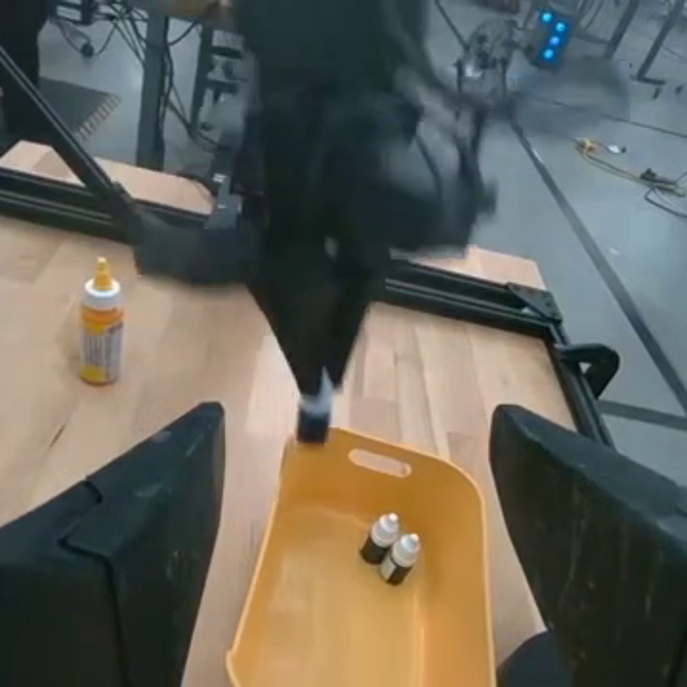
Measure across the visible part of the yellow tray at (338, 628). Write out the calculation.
Actual size: about 15.7 cm
Edge pixels: (260, 558), (487, 558)
Size in pixels = 487 - 260 = 227 px
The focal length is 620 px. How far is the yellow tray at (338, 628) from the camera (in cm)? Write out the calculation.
Distance from the camera = focal length * actual size / size in pixels = 620 * 15.7 / 227 = 42.9 cm
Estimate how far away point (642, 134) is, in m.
4.46
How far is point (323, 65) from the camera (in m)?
0.20
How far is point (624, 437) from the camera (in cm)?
201.1
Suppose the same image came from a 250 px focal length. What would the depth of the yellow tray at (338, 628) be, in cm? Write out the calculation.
Distance from the camera = focal length * actual size / size in pixels = 250 * 15.7 / 227 = 17.3 cm
